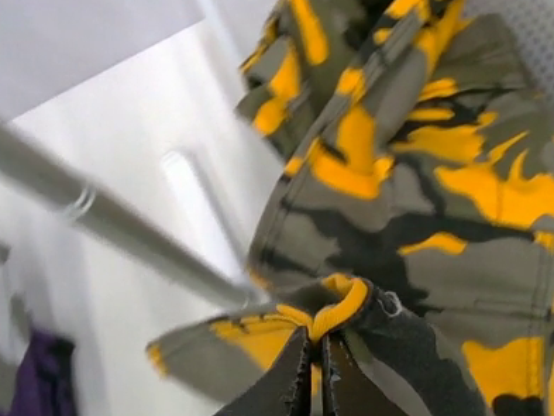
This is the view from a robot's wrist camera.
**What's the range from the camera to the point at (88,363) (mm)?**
528 millimeters.

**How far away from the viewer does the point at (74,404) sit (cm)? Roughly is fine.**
I'd say 49 centimeters.

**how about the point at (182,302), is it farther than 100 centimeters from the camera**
Nope.

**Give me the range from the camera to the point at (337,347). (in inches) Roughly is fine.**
Around 5 inches.

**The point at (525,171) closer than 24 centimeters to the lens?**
Nope.

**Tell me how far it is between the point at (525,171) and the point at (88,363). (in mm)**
Close to 420 millimeters.

